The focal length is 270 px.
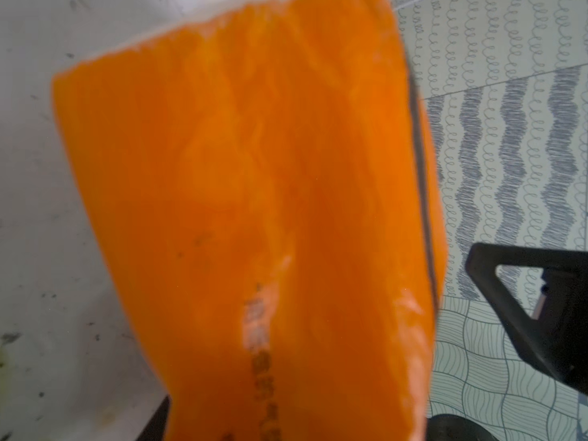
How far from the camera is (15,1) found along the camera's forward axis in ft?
0.241

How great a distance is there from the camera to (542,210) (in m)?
0.477

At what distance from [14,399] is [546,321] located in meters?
0.239

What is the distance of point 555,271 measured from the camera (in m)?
0.162

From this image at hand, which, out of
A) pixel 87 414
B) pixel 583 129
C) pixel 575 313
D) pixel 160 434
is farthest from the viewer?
pixel 583 129

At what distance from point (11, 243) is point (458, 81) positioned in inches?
25.09

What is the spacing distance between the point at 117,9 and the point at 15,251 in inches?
3.66

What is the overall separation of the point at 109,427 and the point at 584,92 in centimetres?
65.7

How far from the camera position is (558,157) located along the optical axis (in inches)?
18.31

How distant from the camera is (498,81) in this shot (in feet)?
1.625

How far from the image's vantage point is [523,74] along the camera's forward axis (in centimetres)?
47.9

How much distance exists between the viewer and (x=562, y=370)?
0.157 meters

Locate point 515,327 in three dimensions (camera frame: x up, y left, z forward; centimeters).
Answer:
(-5.1, -11.1, 15.2)

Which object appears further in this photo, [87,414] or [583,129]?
[583,129]

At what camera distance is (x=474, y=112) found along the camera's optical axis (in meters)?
0.514

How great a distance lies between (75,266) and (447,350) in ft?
2.080

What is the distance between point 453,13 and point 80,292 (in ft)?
2.223

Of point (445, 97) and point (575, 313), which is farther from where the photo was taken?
point (445, 97)

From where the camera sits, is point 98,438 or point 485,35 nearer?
point 98,438

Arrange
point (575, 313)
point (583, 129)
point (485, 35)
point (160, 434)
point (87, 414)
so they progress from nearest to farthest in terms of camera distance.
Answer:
1. point (160, 434)
2. point (87, 414)
3. point (575, 313)
4. point (583, 129)
5. point (485, 35)

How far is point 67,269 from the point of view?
0.286 ft

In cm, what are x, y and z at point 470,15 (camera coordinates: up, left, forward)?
(33.9, -30.6, 50.9)

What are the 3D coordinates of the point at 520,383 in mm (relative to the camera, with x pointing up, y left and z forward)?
(-258, -379, 507)
